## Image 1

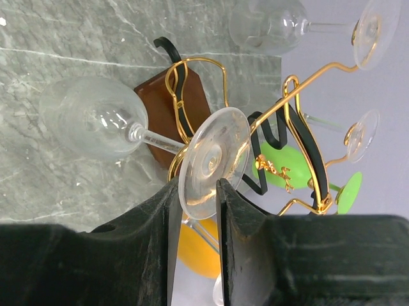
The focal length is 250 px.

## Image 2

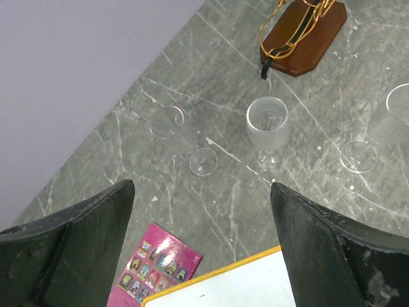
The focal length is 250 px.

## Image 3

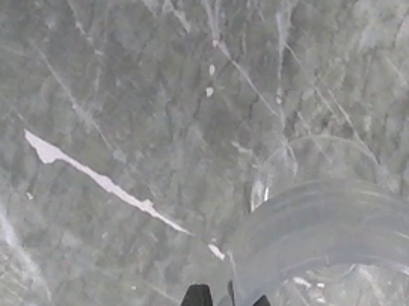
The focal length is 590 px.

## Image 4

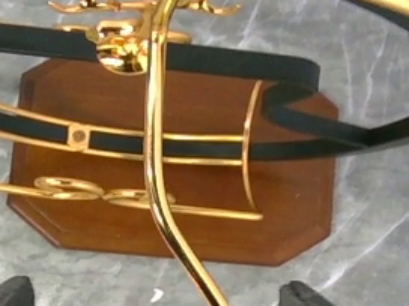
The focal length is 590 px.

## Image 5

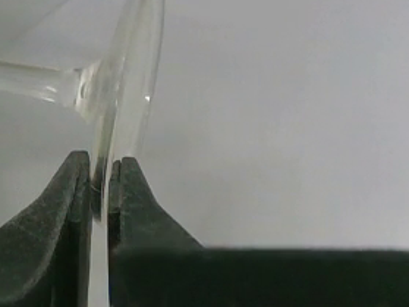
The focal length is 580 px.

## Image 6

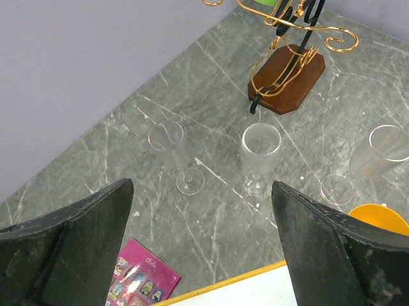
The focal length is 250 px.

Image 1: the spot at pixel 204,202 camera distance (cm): 16.1
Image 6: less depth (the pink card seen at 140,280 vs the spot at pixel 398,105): pink card seen at 140,280
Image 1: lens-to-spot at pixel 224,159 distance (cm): 16.4
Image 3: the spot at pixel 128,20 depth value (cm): 30.9
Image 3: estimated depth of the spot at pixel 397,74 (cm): 29.7
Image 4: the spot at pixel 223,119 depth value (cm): 40.2
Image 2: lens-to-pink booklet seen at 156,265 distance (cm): 50.7
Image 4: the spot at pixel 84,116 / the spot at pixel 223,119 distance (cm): 9.2
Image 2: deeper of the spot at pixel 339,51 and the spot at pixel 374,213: spot at pixel 339,51
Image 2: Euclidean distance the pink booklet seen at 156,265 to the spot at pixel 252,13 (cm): 64.9
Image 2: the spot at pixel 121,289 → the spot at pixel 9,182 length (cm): 35.9
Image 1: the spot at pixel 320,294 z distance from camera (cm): 2.9
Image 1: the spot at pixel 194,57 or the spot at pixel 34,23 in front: spot at pixel 34,23
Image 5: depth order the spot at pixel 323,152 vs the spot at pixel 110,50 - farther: spot at pixel 110,50
